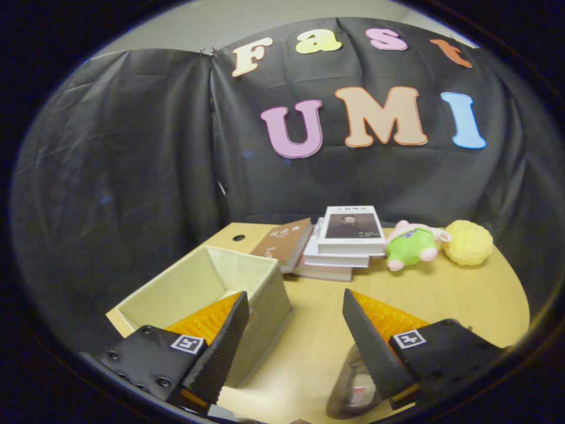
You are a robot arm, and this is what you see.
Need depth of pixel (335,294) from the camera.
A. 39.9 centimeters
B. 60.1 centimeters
A.
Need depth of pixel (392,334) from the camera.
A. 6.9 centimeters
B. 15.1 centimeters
A.
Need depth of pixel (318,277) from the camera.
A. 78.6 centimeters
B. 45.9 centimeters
B.
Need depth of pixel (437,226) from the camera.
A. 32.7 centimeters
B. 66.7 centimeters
B.
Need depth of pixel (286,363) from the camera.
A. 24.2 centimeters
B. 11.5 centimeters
A.
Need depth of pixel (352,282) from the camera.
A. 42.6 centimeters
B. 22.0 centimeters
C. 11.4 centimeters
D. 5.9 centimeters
A.
